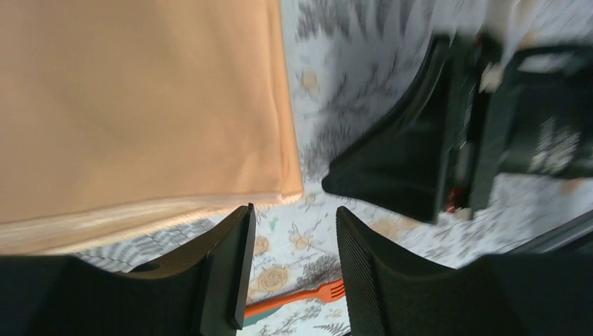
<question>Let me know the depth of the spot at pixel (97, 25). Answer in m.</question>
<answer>0.161 m or so.</answer>
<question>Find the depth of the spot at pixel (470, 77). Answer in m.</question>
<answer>It's about 0.137 m away.</answer>
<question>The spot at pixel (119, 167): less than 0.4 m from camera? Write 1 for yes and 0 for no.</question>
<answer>1</answer>
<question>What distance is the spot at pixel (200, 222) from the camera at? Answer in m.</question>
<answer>The depth is 0.224 m.</answer>
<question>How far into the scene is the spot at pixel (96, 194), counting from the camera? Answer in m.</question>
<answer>Its depth is about 0.194 m.</answer>
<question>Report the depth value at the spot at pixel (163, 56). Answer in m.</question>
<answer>It's roughly 0.176 m from the lens.</answer>
